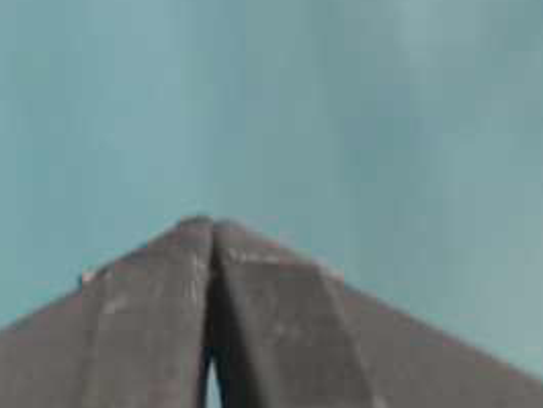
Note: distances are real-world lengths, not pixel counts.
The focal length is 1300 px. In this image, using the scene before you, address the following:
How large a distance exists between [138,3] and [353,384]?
0.30m

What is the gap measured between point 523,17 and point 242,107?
0.319ft

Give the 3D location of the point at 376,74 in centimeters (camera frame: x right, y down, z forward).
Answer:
(3.1, -3.8, 38.7)

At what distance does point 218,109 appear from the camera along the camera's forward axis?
370 mm

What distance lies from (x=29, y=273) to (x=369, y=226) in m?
0.09

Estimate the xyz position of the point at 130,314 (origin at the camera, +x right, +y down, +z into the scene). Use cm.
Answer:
(-1.2, 0.9, 10.7)

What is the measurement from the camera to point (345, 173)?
0.37 m

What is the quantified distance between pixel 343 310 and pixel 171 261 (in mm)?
22

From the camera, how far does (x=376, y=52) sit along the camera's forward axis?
1.281 feet

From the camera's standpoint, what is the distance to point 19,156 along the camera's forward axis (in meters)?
0.35

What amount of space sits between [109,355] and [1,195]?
0.833ft

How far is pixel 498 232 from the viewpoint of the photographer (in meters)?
0.37

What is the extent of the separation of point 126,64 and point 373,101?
2.86 inches

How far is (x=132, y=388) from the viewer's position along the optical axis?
3.58 inches

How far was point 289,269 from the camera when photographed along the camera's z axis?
0.12 metres

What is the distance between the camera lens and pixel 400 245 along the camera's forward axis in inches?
14.17

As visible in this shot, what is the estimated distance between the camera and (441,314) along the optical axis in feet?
1.16

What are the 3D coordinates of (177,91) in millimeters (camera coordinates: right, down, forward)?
(-27, -32, 370)
